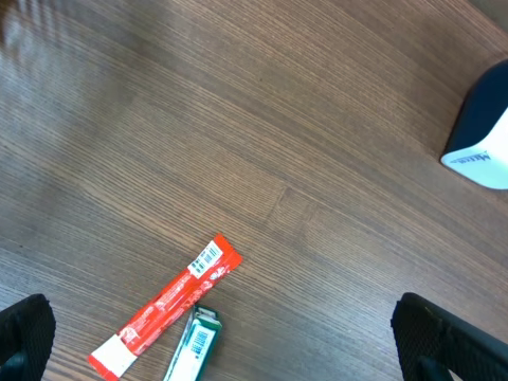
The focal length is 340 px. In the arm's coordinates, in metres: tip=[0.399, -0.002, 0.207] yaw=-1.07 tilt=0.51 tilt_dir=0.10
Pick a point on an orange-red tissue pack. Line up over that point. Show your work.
Orange-red tissue pack: pixel (218, 259)
Spot straight below the gripper: (171, 231)
Gap right in the image: about 0.043 m
Gap up in the image: about -0.026 m
Image right, in the arm's axes = (cos(yaw), sin(yaw)) = (cos(-1.07), sin(-1.07)) = (0.480, -0.877)
Image up, in the arm's axes = (-sin(yaw), cos(yaw)) = (0.877, 0.480)
Move = gap right * image right + gap up * image up = 0.043 * (0.480, -0.877) + (-0.026) * (0.877, 0.480) = (-0.002, -0.050) m
New position = tip + move = (0.399, -0.002) + (-0.002, -0.050) = (0.397, -0.052) m
Length of the move = sqrt((-0.002)^2 + (-0.050)^2) = 0.050 m
Lined up to begin with (within 0.02 m)? 0.050 >= 0.02, so no
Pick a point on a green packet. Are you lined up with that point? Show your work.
Green packet: pixel (189, 358)
Spot straight below the gripper: (171, 231)
Gap right in the image: about 0.013 m
Gap up in the image: about -0.101 m
Image right, in the arm's axes = (cos(yaw), sin(yaw)) = (cos(-1.07), sin(-1.07)) = (0.480, -0.877)
Image up, in the arm's axes = (-sin(yaw), cos(yaw)) = (0.877, 0.480)
Move = gap right * image right + gap up * image up = 0.013 * (0.480, -0.877) + (-0.101) * (0.877, 0.480) = (-0.082, -0.060) m
New position = tip + move = (0.399, -0.002) + (-0.082, -0.060) = (0.317, -0.062) m
Length of the move = sqrt((-0.082)^2 + (-0.060)^2) = 0.102 m
Lined up (within 0.02 m)? 0.102 >= 0.02, so no
